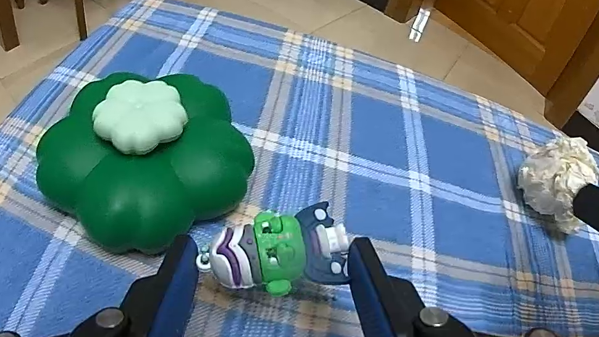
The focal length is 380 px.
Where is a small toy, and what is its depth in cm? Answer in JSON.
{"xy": [269, 253], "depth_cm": 11.3}
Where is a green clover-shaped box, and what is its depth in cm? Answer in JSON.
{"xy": [128, 200], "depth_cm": 13.1}
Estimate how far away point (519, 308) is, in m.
0.15
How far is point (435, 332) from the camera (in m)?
0.07
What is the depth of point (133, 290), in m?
0.09
